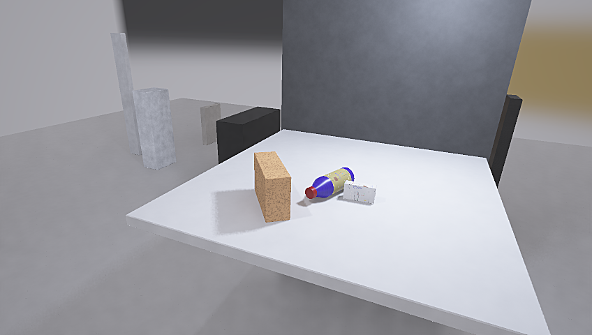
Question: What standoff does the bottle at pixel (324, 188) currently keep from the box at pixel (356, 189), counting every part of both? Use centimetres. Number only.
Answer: 0.7

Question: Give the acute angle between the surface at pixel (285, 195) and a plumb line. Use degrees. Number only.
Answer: 0

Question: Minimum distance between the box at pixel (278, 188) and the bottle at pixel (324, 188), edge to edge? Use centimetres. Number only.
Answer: 5.9

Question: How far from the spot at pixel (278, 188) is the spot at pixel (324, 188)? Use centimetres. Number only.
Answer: 16.2

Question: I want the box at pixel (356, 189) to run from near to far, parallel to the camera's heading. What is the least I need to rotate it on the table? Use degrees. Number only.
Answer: 71

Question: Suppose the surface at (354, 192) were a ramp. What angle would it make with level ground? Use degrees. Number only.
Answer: 90

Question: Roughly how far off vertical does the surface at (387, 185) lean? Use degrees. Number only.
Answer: 90

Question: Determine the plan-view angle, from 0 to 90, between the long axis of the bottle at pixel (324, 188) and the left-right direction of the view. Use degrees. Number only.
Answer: 46

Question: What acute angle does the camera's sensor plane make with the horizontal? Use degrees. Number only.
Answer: 68

